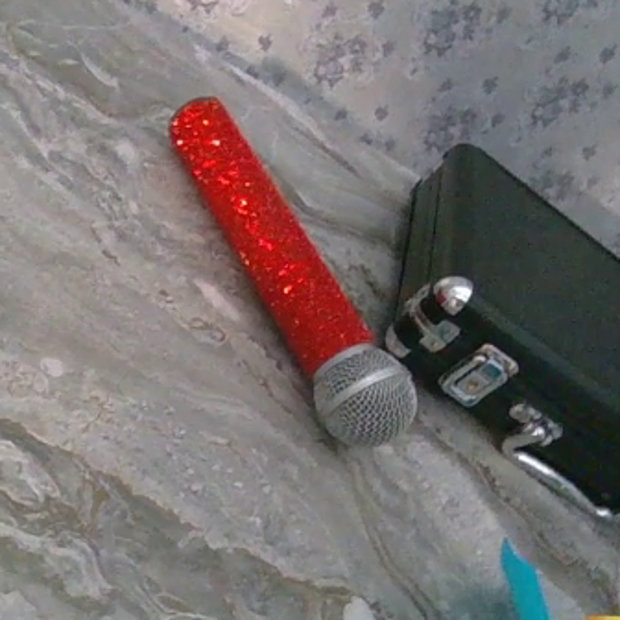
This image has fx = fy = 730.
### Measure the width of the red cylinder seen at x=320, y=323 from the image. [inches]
Close to 1.5in.

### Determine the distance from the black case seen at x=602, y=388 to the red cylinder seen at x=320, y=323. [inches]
That's roughly 7.0in.

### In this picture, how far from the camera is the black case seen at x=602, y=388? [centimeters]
41.5cm.

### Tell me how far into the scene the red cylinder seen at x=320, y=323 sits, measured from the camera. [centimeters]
Roughly 37.6cm from the viewpoint.

